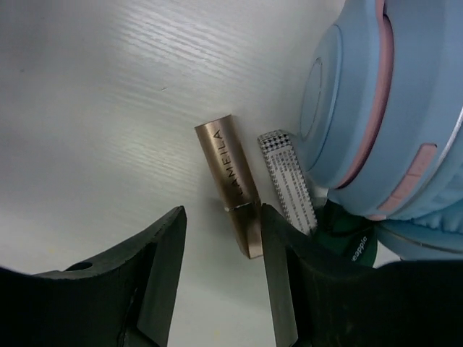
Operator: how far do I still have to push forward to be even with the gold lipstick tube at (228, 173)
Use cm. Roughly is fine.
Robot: 2cm.
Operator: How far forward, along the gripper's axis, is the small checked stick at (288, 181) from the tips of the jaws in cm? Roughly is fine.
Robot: 2cm.
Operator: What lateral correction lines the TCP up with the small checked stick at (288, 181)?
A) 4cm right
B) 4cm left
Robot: A
